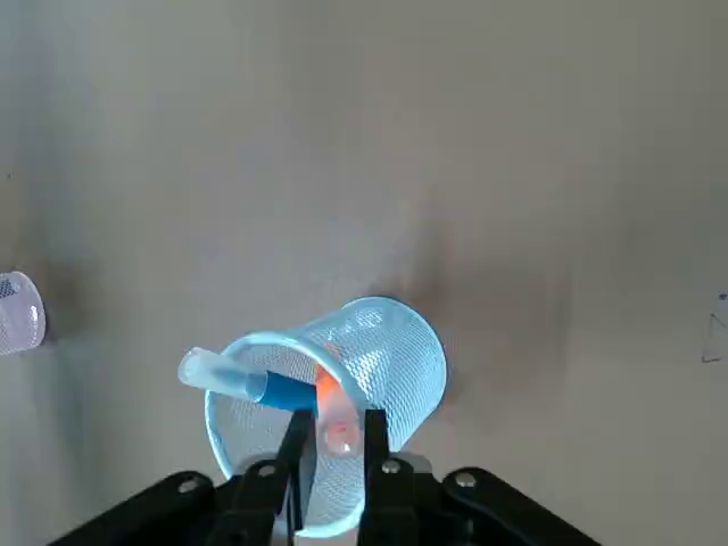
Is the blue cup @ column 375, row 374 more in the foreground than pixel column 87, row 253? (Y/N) Y.
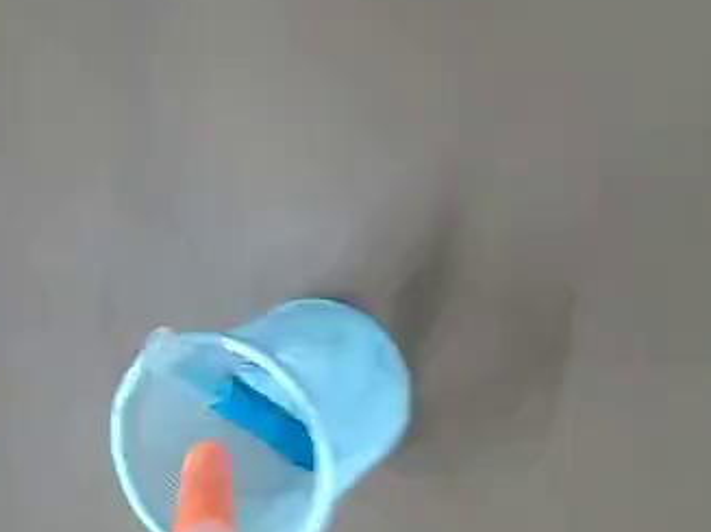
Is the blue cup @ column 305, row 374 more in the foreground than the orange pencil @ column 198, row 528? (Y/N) N.
